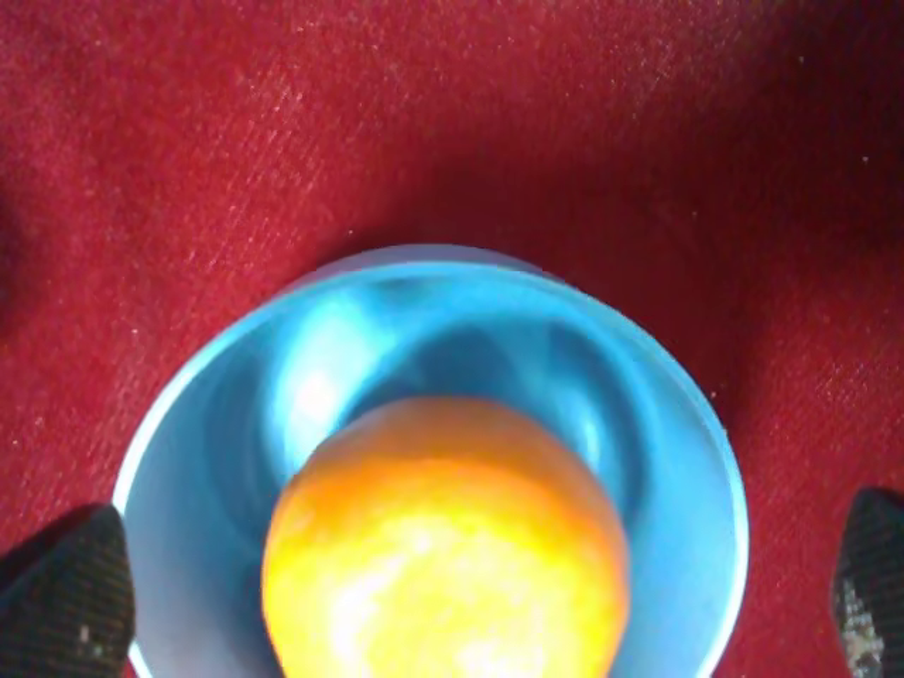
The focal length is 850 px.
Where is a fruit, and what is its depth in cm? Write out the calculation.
Position in the image: (445, 545)
Opposite edges: (267, 538), (625, 538)
Size in the image = 625 - 267 = 358 px
Real size: about 7.0 cm
Depth = focal length * real size / size in the image = 850 * 7.0 / 358 = 16.6 cm
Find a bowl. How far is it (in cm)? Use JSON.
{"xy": [678, 423], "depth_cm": 17.6}
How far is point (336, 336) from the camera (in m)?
0.195
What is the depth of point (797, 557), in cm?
10.7
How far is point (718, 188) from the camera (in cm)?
19.7
